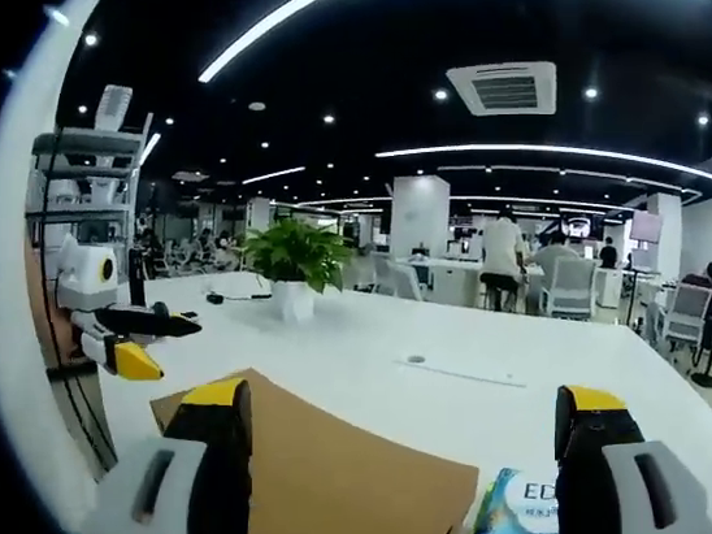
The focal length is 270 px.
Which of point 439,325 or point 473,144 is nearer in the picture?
point 439,325

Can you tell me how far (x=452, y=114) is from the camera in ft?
9.83

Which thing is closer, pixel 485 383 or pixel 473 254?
pixel 485 383

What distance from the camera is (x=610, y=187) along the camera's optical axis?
3606 millimetres

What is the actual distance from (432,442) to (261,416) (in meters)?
0.23

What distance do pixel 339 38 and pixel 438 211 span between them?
4075 millimetres

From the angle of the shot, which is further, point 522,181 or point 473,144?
point 522,181

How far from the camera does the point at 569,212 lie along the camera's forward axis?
100.02 inches

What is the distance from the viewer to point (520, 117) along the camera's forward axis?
2.62 m

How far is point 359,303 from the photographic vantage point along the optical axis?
3.675 feet

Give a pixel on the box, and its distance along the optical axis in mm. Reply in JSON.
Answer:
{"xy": [334, 482], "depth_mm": 155}

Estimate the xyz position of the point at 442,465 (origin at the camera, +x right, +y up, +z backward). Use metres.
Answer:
(0.062, -0.158, -0.167)

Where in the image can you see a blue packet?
(522,520)

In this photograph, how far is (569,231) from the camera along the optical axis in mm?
2550

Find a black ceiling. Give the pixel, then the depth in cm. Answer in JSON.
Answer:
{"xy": [347, 65], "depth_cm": 220.4}

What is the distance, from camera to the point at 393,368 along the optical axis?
54.8 centimetres

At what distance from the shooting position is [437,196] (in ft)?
17.16

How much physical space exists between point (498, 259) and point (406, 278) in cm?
168.1

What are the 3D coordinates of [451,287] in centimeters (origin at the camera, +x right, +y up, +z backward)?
(115.5, -25.6, -318.7)

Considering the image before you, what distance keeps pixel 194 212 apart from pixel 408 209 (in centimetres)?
479.0
